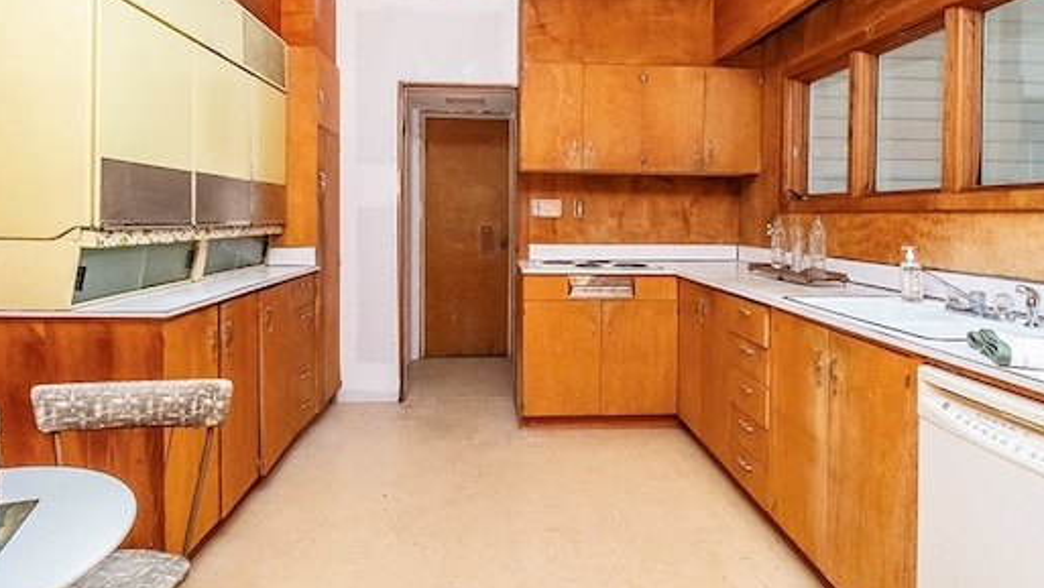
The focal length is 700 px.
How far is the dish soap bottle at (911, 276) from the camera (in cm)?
262.9
